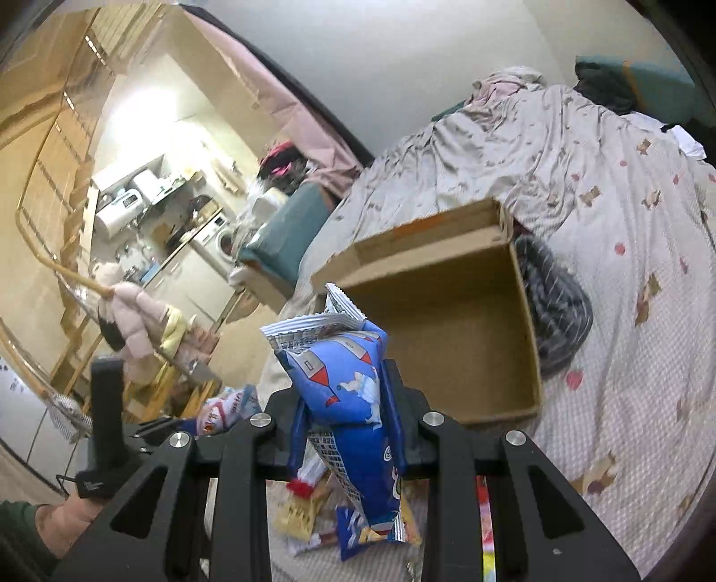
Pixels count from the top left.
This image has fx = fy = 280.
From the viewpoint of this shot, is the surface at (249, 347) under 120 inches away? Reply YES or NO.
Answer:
YES
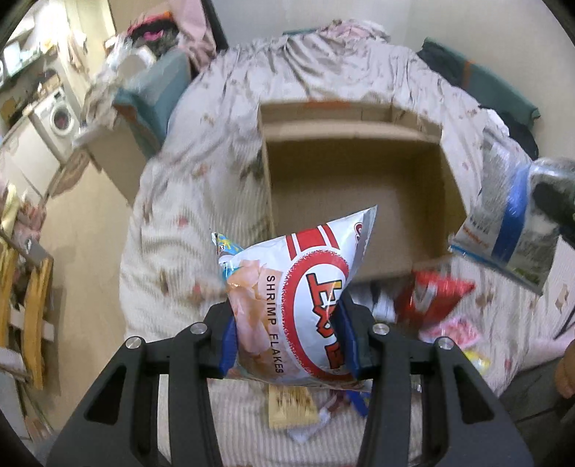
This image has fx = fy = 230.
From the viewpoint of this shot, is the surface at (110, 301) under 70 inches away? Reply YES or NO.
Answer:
YES
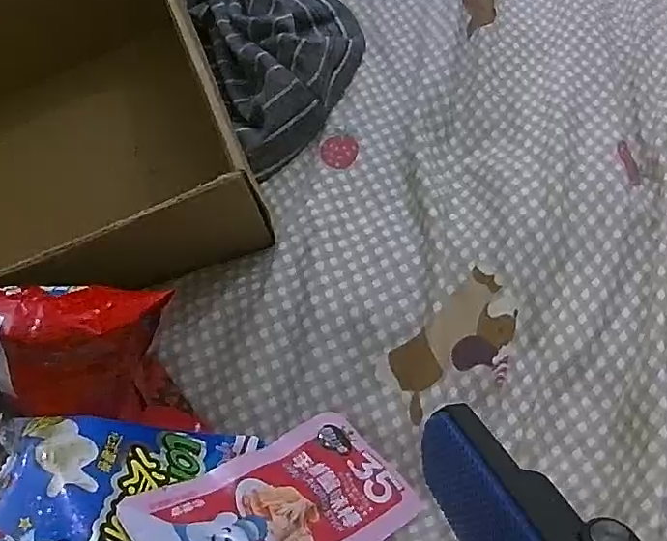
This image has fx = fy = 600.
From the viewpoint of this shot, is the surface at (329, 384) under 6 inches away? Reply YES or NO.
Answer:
NO
